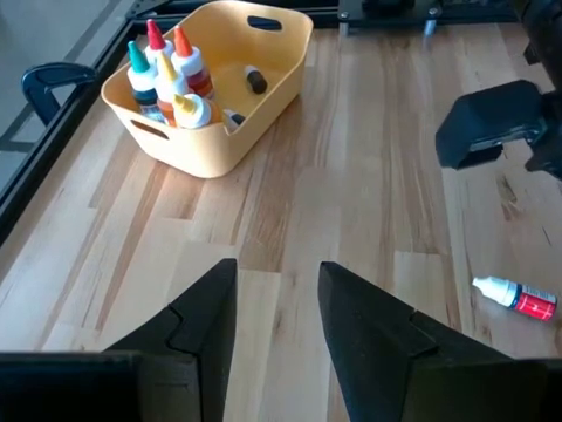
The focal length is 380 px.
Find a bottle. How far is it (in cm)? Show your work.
Location: (186, 58)
Opposite edges: (174, 42), (214, 94)
Size in the image = √((214 - 174)² + (94 - 42)²) = 66 px
Physical size ≈ 5.9 cm
Distance from the camera = focal length × physical size / size in the image = 380 × 5.9 / 66 = 34.0 cm
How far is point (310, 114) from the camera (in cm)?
42.2
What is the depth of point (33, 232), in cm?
37.4
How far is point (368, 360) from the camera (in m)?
0.073
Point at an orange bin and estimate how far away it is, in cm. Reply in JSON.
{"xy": [205, 150], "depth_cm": 34.1}
